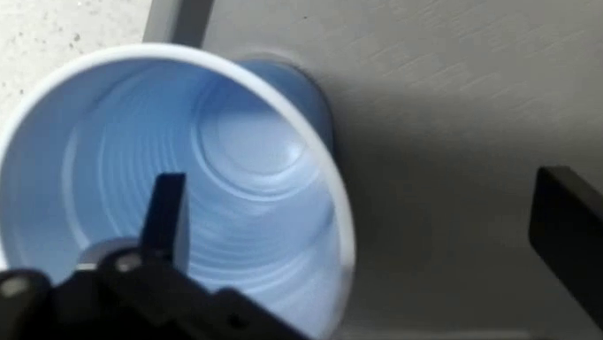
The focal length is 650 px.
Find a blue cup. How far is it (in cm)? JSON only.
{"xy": [152, 109], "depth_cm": 22.8}
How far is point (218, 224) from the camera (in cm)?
24.4
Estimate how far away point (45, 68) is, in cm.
28.5
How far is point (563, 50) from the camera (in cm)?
23.5
